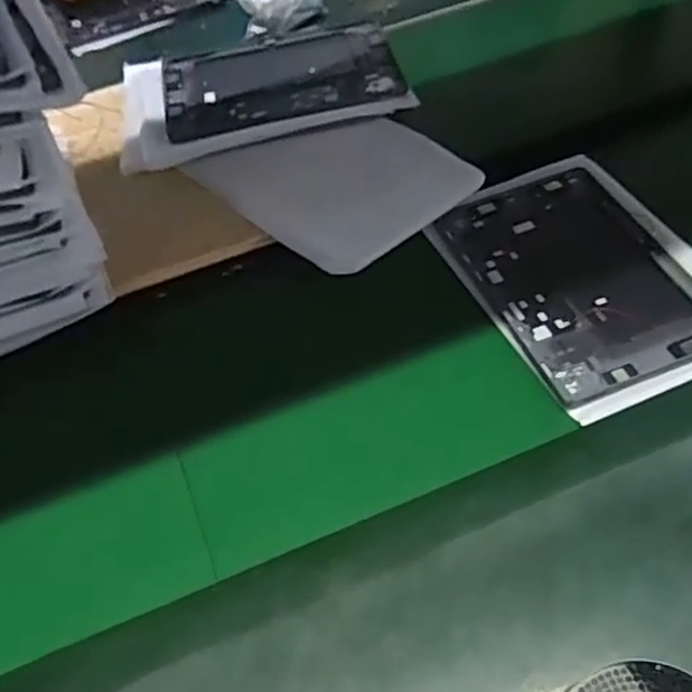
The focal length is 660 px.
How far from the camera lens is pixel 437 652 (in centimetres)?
39.4

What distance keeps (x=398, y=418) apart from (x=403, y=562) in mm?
144

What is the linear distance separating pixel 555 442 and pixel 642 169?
1.523 ft

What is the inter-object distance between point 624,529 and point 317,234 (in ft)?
1.29

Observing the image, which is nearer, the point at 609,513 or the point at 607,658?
the point at 607,658

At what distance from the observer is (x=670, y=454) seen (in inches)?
18.08

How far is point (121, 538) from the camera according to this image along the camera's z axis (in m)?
0.53

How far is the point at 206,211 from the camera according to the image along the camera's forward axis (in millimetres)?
715

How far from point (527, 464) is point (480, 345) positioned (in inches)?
4.96

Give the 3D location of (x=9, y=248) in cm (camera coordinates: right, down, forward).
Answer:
(-25.6, -6.9, 54.7)

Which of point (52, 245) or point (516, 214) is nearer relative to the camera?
point (52, 245)

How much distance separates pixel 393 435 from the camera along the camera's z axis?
0.55m

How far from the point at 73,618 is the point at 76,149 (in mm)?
502

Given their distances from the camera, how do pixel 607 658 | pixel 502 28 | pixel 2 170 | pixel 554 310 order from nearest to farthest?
pixel 607 658
pixel 2 170
pixel 554 310
pixel 502 28

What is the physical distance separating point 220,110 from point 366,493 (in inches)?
17.88

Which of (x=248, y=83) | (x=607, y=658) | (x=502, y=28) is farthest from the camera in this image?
(x=502, y=28)

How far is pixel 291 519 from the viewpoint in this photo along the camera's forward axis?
1.758ft

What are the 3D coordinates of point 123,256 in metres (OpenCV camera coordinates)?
(-0.236, -0.088, 0.758)

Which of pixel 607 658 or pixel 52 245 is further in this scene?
pixel 52 245

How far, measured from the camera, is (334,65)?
79.9cm

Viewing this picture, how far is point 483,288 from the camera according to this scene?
59.7 cm

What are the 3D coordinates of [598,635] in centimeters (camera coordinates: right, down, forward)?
(16.4, 18.7, 38.8)

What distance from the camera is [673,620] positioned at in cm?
38.4
